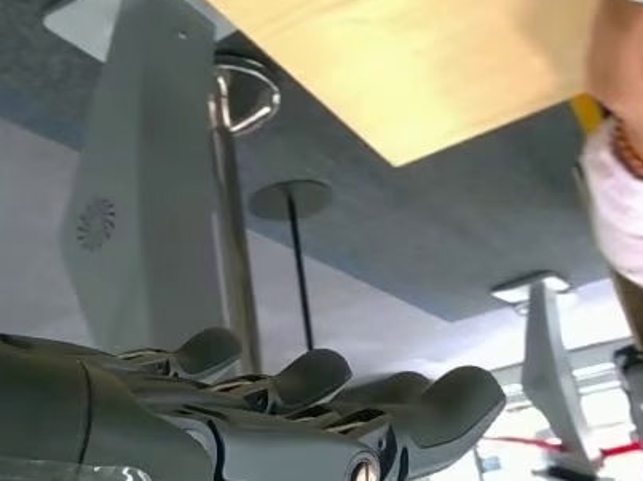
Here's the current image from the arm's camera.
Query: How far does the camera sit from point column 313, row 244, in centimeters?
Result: Roughly 271.7 centimeters.
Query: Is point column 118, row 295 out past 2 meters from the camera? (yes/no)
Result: no
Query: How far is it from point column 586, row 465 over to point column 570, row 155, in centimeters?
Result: Straight line: 146.4 centimeters.
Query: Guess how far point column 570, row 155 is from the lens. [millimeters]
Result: 2321 millimeters or so.
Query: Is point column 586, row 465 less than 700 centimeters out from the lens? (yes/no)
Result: yes
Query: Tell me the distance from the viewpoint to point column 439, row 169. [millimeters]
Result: Maybe 2275 millimeters.
